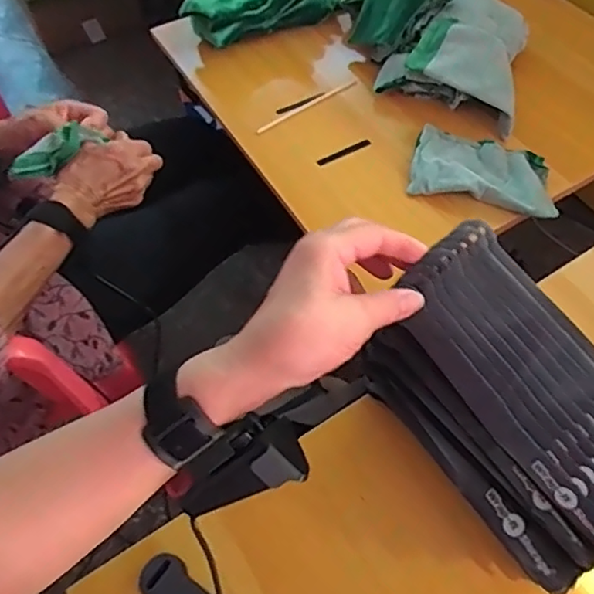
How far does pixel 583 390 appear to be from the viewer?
1.087 ft

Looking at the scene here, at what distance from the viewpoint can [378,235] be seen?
1.176 feet

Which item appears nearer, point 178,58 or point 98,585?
point 98,585

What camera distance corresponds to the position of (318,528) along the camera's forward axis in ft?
1.473

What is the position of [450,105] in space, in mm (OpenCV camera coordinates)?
(202, -251, 734)

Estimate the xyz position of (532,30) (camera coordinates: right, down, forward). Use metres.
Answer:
(0.347, -0.393, 0.802)

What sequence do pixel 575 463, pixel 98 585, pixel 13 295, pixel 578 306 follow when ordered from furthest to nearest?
1. pixel 13 295
2. pixel 578 306
3. pixel 98 585
4. pixel 575 463

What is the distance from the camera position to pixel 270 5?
2.725 feet

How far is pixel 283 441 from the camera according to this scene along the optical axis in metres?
0.359

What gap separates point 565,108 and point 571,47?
0.134m

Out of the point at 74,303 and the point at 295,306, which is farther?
the point at 74,303

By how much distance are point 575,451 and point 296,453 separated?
16.1cm

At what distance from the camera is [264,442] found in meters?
0.350

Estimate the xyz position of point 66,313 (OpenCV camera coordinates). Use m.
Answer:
(-0.270, 0.017, 0.738)

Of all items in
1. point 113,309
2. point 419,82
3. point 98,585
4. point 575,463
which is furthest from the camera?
point 113,309

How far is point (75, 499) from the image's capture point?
34.9 centimetres

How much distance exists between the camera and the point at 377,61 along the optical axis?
81.2 cm

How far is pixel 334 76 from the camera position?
92.1 centimetres

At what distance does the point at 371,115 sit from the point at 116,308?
0.423m

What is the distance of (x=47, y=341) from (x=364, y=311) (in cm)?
50.6

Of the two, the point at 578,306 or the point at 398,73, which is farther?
the point at 398,73

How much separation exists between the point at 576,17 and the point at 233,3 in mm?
520

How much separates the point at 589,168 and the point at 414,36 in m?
0.296
